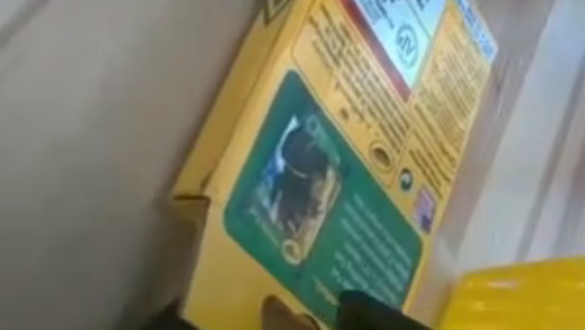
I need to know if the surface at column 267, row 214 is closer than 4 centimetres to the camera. no
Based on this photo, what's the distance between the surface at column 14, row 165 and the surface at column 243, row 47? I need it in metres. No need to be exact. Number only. 0.05
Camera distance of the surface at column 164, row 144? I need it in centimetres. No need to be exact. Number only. 11
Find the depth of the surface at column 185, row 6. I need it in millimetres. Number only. 111
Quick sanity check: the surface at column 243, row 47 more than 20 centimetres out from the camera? no
